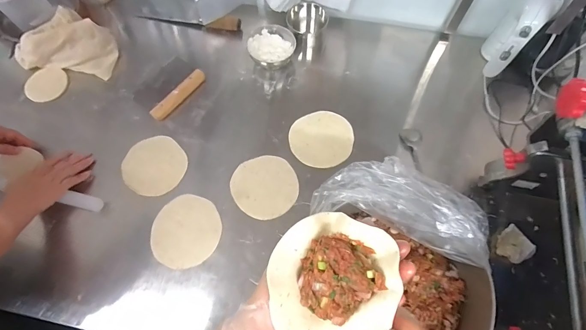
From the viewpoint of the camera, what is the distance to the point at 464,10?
0.724 m

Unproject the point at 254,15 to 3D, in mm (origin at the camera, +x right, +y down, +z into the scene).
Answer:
(-96, -376, 818)

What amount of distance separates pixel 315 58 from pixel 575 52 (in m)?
0.541

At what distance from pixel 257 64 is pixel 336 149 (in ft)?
0.916

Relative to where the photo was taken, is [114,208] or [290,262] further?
[114,208]

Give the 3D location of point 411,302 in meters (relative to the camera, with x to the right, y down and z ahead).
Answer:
(0.169, 0.195, 0.462)

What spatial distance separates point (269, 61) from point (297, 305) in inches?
23.06

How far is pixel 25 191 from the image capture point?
59.0 cm

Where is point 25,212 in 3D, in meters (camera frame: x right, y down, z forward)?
(-0.473, 0.084, 0.575)

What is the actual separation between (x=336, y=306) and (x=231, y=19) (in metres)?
0.715

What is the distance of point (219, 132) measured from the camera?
73.6 cm

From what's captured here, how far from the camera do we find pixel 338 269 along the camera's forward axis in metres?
0.275

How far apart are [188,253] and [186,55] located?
711 mm

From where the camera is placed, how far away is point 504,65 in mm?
690

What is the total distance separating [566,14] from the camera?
57.5cm

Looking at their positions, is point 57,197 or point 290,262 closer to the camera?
point 290,262

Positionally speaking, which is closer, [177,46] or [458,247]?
[458,247]

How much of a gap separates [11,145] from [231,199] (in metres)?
0.460

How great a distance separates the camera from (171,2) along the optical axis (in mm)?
847

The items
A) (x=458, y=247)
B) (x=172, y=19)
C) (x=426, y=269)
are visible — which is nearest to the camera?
(x=458, y=247)

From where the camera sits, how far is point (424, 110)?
1079 millimetres

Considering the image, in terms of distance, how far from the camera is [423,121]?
1083 millimetres

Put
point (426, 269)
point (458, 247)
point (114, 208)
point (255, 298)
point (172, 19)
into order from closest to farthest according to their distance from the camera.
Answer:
point (255, 298) → point (458, 247) → point (426, 269) → point (114, 208) → point (172, 19)
